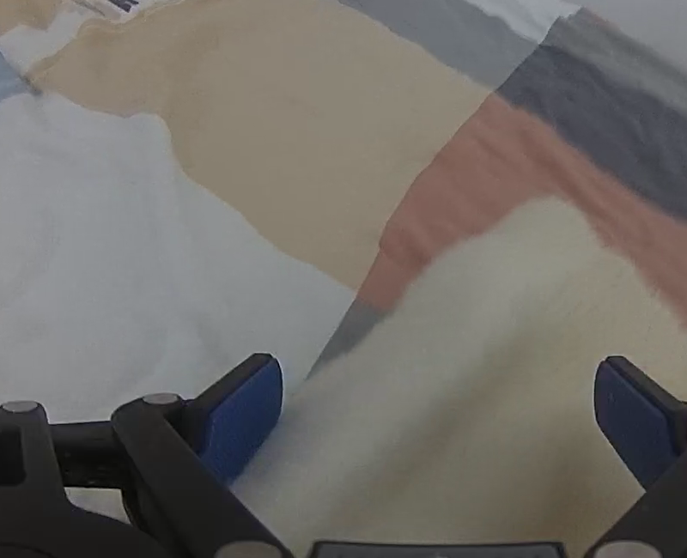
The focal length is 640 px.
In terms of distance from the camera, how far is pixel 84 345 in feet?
0.61

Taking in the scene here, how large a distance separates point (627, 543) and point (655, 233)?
12.44 inches

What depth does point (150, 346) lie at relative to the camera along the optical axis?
19.4 centimetres

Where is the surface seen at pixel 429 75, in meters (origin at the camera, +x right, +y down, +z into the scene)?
(0.051, -0.125, 0.386)

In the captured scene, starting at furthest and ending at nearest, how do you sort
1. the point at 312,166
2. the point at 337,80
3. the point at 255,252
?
the point at 337,80 → the point at 312,166 → the point at 255,252

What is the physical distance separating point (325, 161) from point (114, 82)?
10.5cm

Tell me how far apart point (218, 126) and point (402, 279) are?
0.347 ft

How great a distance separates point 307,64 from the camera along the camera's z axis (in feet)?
1.12

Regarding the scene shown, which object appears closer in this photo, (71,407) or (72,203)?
(71,407)

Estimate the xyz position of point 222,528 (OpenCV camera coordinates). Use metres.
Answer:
(-0.015, 0.029, 0.071)

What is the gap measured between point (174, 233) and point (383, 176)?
0.357ft

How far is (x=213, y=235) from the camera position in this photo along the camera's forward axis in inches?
9.23

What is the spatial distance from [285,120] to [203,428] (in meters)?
0.22

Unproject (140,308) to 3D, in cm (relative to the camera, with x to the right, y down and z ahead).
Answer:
(-6.5, 1.0, 20.2)

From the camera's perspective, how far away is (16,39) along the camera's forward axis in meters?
0.27

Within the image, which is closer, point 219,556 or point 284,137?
point 219,556

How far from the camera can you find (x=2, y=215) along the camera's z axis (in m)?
0.21

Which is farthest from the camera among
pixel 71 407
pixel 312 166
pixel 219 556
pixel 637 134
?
pixel 637 134

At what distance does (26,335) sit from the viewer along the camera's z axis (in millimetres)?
182

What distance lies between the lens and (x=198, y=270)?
221 millimetres

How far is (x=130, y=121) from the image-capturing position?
0.859 ft

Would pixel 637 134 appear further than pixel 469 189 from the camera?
Yes

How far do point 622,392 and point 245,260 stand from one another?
0.15 metres
